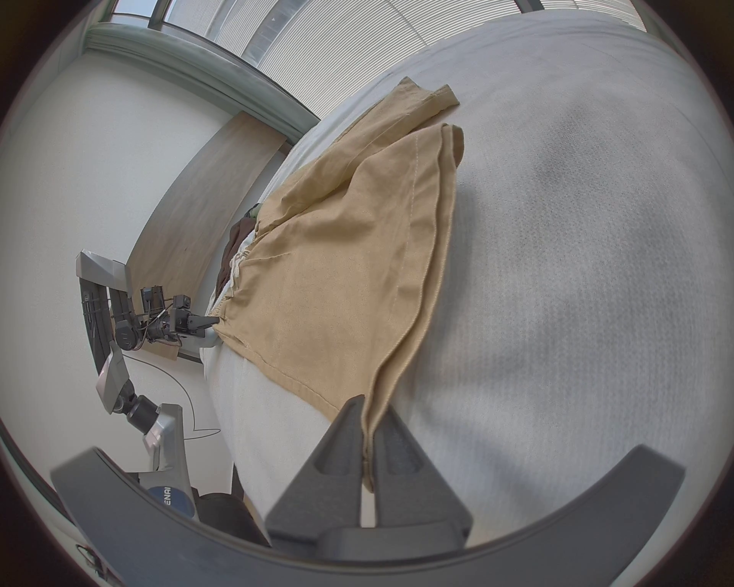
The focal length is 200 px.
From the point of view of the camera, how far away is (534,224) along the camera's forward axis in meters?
0.074

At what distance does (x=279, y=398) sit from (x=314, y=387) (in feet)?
0.203

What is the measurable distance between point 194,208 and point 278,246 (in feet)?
3.148

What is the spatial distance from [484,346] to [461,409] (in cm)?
2.8

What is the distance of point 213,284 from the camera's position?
2.725ft

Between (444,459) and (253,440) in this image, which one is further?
(253,440)

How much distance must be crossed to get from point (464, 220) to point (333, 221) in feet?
0.379

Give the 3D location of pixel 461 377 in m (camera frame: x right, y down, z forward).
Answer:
(0.040, 0.036, 0.075)

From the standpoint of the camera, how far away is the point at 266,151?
101.7 cm

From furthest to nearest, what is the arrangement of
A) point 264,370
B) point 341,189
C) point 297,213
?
1. point 297,213
2. point 341,189
3. point 264,370

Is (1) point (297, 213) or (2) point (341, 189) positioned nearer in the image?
(2) point (341, 189)

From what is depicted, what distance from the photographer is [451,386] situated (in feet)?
0.251

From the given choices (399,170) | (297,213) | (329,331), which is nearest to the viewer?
(399,170)

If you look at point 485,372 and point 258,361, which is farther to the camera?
point 258,361

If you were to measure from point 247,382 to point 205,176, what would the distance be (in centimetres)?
117.4

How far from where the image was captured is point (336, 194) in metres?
0.243

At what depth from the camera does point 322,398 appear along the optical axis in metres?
0.127

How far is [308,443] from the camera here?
12.4 cm

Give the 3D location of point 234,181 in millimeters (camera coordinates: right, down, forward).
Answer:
(-743, -635, 895)

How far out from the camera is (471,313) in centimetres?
8.3

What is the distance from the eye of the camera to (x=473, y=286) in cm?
8.7

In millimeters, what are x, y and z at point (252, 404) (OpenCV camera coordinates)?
(-139, 136, 202)

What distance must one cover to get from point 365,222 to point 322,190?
141mm
